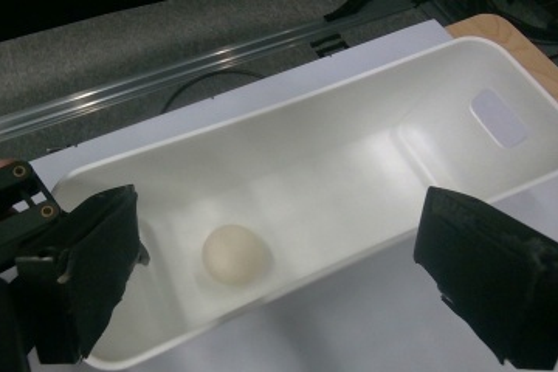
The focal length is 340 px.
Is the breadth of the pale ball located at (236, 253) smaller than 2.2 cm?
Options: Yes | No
No
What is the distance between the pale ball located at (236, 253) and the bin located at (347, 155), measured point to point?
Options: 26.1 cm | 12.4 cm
12.4 cm
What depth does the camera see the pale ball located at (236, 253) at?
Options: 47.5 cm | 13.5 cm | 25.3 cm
25.3 cm
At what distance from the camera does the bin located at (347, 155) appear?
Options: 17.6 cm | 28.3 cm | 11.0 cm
28.3 cm
